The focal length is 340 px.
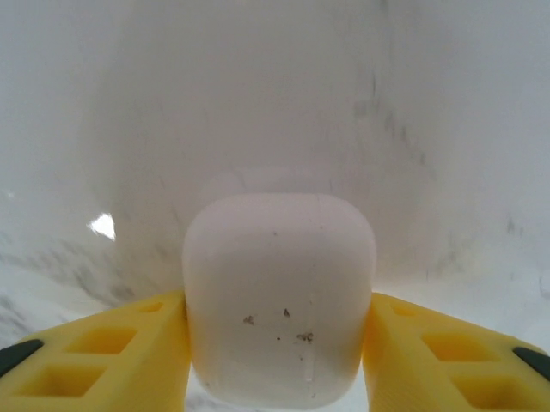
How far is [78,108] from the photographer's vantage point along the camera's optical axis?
0.242ft

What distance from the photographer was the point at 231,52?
73mm

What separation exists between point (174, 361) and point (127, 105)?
59mm

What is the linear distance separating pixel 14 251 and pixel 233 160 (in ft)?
0.198

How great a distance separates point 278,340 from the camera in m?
0.077

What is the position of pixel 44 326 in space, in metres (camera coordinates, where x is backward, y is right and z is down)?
(-0.094, -0.064, 0.034)

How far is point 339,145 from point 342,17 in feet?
0.093

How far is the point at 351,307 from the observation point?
7.6cm

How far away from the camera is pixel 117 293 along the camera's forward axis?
9.2 centimetres

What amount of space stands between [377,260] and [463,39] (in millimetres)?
60

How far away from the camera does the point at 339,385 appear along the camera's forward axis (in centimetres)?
8.4

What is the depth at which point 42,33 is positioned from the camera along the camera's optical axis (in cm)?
6.8

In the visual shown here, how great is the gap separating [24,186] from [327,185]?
0.073 meters

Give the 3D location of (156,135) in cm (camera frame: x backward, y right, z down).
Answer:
(-7.8, -2.7, -1.6)

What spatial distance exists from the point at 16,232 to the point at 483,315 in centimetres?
14.0

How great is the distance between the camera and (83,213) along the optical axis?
0.272 ft

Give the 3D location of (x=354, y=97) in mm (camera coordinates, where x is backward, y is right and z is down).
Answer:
(-80, 19, -26)

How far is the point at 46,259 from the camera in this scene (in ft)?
0.284
